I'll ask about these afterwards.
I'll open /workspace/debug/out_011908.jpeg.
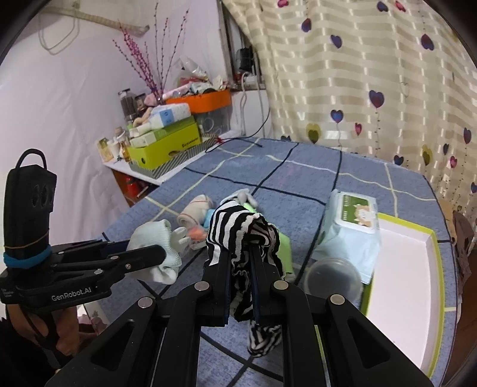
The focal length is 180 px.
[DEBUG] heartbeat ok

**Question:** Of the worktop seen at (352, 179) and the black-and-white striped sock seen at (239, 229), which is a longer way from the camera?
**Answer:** the worktop

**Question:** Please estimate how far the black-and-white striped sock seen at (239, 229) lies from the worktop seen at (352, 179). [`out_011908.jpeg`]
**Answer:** approximately 431 mm

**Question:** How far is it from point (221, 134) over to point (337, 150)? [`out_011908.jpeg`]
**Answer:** approximately 531 mm

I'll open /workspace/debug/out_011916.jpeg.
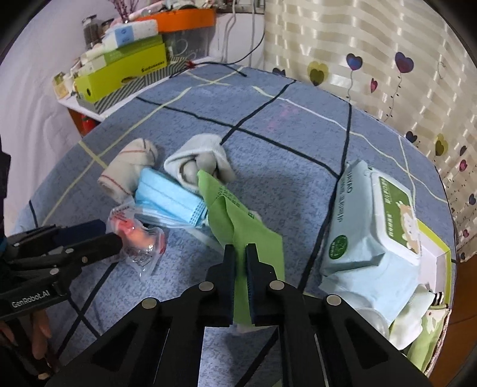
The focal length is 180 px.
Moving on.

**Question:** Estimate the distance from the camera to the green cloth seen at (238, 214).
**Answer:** approximately 124 mm

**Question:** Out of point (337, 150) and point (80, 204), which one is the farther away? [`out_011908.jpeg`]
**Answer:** point (80, 204)

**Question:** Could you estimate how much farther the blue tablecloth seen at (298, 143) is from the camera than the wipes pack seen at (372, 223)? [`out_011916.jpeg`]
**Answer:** approximately 136 mm

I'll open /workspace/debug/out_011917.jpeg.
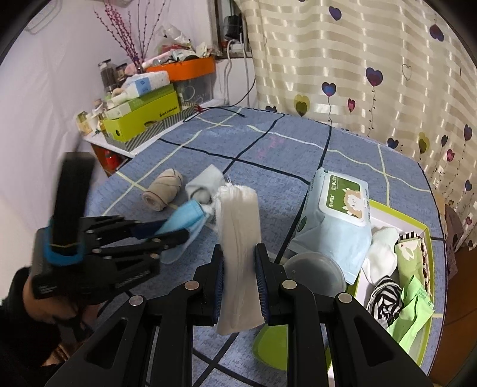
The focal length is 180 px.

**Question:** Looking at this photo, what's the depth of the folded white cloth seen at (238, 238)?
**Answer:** approximately 111 mm

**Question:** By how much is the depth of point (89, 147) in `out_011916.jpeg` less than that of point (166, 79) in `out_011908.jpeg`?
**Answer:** 522 mm

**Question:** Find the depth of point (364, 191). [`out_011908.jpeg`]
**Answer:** approximately 367 mm

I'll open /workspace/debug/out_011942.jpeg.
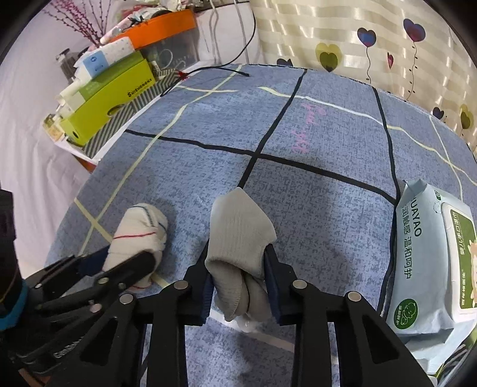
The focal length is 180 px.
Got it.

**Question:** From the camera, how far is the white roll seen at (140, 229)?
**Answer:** approximately 134 mm

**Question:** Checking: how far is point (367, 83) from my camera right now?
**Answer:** approximately 276 mm

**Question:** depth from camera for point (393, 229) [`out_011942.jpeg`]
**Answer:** approximately 127 mm

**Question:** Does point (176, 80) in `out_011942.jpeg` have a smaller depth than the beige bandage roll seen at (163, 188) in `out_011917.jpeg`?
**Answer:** no

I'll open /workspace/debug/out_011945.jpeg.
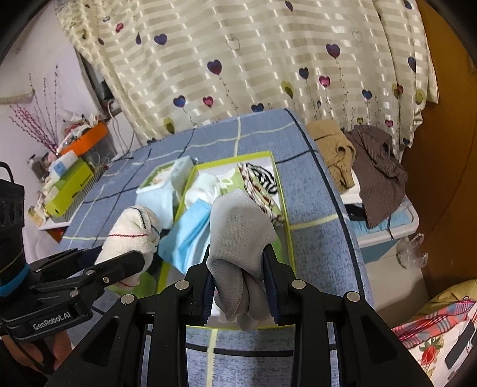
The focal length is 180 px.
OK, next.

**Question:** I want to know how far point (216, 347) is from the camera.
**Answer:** approximately 151 mm

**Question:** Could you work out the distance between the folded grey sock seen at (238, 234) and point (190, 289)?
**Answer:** approximately 41 mm

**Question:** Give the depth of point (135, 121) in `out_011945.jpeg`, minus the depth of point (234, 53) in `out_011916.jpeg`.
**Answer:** 97 mm

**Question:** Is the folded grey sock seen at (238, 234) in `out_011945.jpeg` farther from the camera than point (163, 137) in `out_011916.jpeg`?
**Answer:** no

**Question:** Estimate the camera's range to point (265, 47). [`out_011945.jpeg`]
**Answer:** approximately 461 mm

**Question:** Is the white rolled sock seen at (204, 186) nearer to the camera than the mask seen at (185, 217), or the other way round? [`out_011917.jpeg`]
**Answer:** the mask

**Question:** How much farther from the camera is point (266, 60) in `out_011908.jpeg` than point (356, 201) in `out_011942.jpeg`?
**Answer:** 336 mm

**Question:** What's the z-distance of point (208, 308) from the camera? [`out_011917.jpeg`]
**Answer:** approximately 66 mm

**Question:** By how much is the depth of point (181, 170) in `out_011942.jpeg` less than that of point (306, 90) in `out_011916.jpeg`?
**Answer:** 160 mm

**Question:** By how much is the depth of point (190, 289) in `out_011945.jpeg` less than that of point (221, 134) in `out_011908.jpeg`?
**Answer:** 761 mm

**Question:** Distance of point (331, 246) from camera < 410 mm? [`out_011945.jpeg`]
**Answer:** yes

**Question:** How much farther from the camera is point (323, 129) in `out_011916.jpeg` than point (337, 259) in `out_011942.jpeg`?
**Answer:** 154 mm

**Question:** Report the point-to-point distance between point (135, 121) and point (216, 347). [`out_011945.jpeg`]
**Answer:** approximately 775 mm

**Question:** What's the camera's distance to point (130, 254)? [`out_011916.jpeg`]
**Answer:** approximately 150 mm

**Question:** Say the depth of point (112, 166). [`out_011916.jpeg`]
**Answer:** approximately 163 mm

